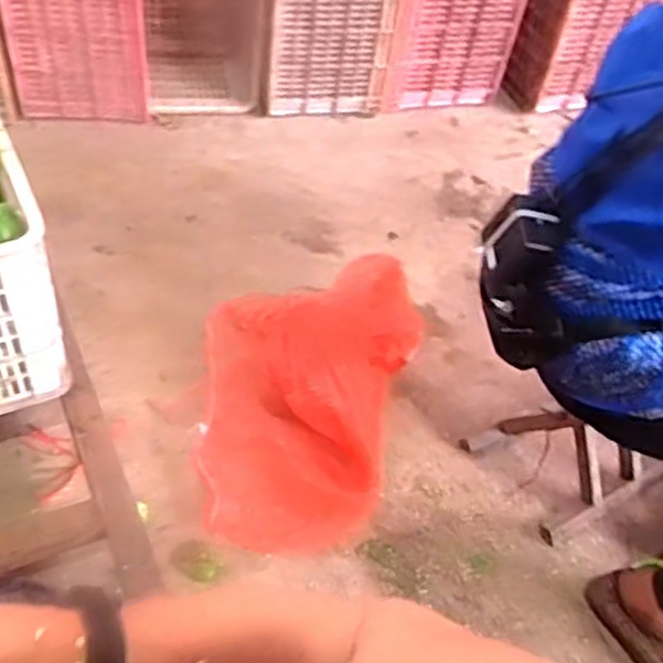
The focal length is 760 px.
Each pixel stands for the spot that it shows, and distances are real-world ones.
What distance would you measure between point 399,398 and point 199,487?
353 millimetres

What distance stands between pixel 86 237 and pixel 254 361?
49.2cm

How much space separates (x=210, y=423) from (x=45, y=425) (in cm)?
26.8

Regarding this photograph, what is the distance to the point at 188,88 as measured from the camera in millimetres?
1713

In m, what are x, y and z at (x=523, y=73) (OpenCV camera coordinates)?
(0.384, -0.518, 1.624)

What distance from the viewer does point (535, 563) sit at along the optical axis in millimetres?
1063

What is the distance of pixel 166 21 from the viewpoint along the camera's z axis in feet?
5.90

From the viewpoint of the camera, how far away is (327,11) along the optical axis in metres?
1.53

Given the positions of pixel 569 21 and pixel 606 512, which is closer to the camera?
pixel 606 512

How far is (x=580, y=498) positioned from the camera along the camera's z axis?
1094 mm

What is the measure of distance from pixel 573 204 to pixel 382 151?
873mm

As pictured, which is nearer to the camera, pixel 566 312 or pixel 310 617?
pixel 310 617

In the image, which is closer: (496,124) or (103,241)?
(103,241)

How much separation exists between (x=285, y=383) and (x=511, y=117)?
0.88m

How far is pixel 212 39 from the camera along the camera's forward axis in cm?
183.6

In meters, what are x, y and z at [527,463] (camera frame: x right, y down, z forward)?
(0.292, 0.201, 1.150)

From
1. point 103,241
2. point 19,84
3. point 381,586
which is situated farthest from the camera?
point 19,84

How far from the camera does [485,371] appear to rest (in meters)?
1.29

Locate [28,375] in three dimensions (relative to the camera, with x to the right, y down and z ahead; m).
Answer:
(-0.411, 0.060, 0.990)

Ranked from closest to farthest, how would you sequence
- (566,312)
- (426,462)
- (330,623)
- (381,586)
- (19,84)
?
(330,623), (566,312), (381,586), (426,462), (19,84)

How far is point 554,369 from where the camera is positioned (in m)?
0.88

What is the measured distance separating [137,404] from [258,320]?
0.817ft

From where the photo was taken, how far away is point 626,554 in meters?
1.06
